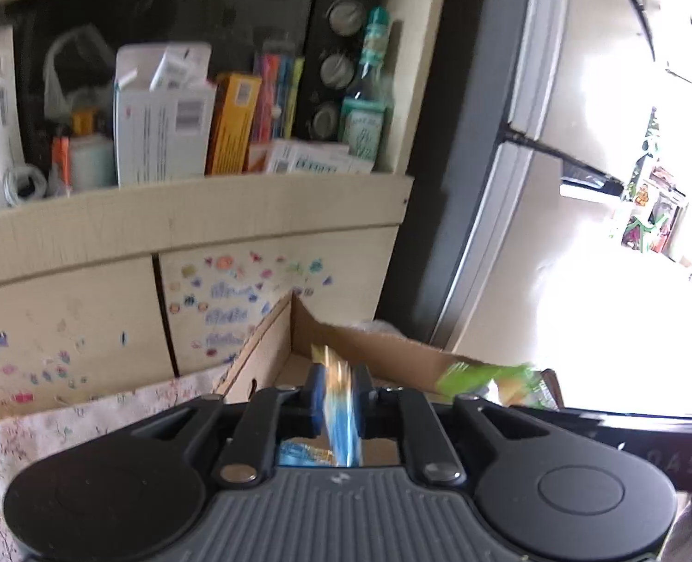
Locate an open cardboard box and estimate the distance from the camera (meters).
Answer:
(381, 350), 0.346 meters

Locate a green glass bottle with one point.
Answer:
(371,81)

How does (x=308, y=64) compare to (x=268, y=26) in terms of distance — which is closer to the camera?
(x=268, y=26)

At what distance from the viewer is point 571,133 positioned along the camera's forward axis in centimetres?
30.9

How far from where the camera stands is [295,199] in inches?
12.20

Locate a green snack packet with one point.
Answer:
(491,377)

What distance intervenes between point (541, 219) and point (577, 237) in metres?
0.18

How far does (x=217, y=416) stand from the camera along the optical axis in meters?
0.08

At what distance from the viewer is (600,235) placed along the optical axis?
600 millimetres

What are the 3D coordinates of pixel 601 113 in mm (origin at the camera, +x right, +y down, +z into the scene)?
(349, -230, 329)

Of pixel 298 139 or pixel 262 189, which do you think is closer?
pixel 262 189

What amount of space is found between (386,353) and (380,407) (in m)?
0.26

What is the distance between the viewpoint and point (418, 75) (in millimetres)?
314

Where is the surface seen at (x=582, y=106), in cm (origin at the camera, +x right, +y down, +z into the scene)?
(28.1, -20.9, 29.6)

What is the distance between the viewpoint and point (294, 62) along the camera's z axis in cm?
30.2

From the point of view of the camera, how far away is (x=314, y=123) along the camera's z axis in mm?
362

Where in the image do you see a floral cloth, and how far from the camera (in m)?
(67, 433), 0.230 m

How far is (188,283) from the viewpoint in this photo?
0.29 m

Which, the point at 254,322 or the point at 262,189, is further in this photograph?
the point at 254,322

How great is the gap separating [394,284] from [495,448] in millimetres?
482

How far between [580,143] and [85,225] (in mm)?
526

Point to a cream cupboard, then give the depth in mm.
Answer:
[205, 221], 271 mm
